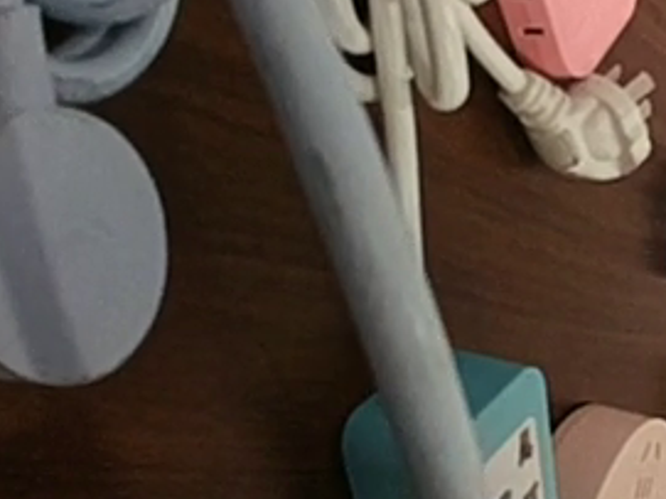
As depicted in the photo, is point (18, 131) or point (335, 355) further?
point (335, 355)

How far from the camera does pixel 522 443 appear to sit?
206 millimetres

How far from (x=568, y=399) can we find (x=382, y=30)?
17.3 centimetres

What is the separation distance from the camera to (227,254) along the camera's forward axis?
0.17 m

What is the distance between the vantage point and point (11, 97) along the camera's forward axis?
95 mm

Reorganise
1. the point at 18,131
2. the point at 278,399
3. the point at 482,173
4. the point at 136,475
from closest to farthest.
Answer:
the point at 18,131, the point at 136,475, the point at 278,399, the point at 482,173

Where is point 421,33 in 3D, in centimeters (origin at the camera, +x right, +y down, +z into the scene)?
(1.9, -4.7, 17.5)

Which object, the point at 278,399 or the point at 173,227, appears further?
the point at 278,399

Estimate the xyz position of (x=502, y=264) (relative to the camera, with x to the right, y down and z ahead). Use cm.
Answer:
(5.2, 0.5, 24.8)

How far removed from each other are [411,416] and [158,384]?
0.330 feet

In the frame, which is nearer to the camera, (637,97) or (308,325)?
(308,325)

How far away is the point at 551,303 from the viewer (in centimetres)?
27.4

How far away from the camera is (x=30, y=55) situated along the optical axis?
0.319 feet

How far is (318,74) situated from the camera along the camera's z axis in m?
0.06

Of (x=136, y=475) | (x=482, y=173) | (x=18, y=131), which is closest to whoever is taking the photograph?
(x=18, y=131)

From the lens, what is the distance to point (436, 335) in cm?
6.8

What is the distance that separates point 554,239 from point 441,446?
0.21 metres

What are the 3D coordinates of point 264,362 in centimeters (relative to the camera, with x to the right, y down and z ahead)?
(-1.5, 2.5, 18.0)

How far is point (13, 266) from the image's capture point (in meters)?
0.09

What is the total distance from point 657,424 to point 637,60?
14.4cm

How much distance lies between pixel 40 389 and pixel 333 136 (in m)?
0.10

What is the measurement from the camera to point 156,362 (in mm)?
158

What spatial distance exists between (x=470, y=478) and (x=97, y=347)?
0.05 meters
